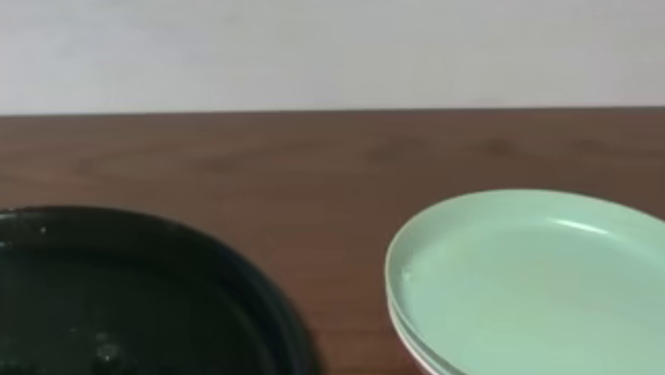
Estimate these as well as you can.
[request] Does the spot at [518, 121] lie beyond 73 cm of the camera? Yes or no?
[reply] No
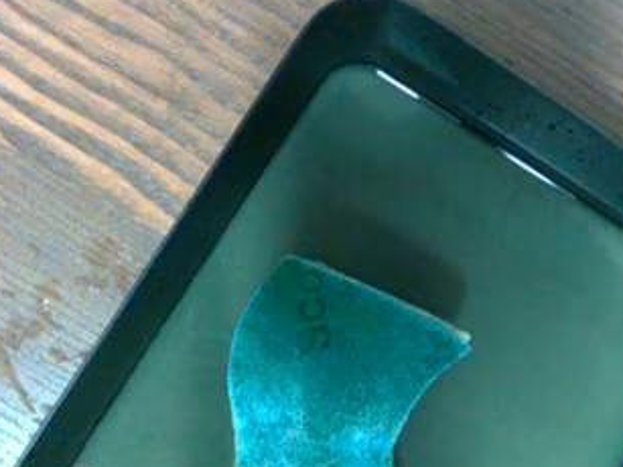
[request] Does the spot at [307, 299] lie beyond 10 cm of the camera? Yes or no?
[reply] Yes
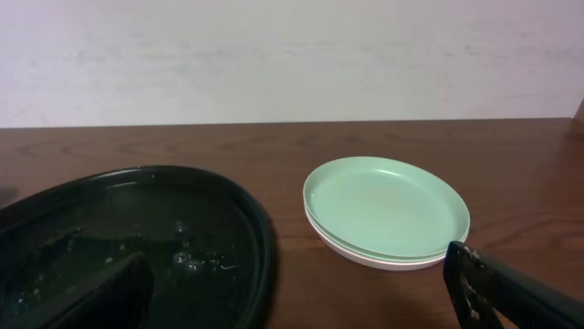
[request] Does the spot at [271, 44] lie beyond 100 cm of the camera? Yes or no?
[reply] No
